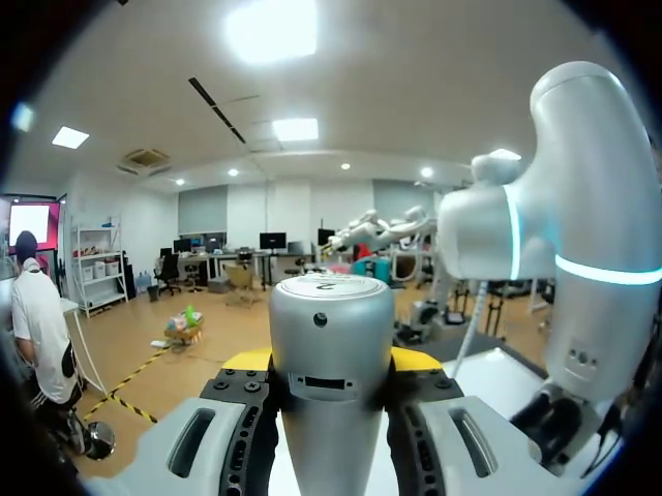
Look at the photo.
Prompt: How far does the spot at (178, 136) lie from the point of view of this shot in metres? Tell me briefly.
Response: 2.17 meters.

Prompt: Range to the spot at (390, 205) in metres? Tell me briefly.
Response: About 4.81 meters from the camera.

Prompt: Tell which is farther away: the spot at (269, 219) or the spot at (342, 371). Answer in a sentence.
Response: The farther one is the spot at (269, 219).

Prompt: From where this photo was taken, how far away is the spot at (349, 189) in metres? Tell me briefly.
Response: Close to 4.75 meters.

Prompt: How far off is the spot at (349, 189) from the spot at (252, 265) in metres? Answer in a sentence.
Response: I get 2.69 meters.

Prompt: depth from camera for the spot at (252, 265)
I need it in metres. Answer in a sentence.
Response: That's 4.51 meters.

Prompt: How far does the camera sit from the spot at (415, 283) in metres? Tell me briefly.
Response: 4.63 meters, roughly.

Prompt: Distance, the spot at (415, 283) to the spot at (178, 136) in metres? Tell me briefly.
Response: ~5.23 meters

